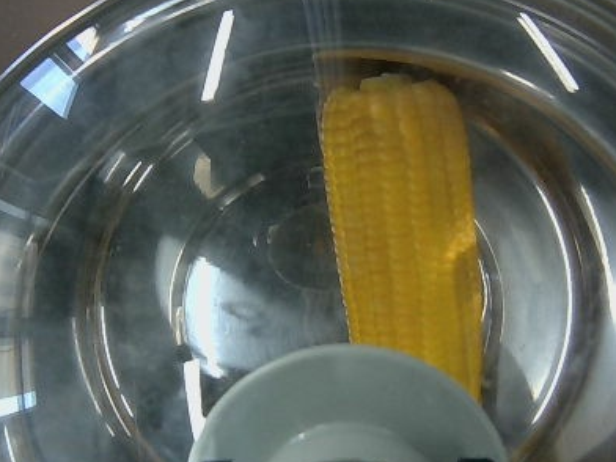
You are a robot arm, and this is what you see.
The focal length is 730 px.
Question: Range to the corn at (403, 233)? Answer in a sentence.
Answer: From where the picture was taken, the corn at (403, 233) is about 0.236 meters away.

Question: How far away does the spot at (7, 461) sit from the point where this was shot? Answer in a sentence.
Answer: The spot at (7, 461) lies at roughly 0.222 meters from the camera.

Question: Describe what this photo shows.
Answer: A yellow ear of corn lies inside a shiny, round container that looks like a metal pot or bowl. Bright reflections run around its curved inner surface. A rounded, pale grey-green object sticks into view at the bottom and covers part of the scene.

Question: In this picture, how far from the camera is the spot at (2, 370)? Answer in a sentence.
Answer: The z-distance from the camera to the spot at (2, 370) is 0.222 meters.

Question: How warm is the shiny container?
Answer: Can't tell from the photo.

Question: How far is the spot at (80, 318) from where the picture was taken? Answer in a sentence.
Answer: The distance between the lens and the spot at (80, 318) is 0.268 meters.

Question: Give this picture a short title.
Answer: Yellow corn in a shiny round container

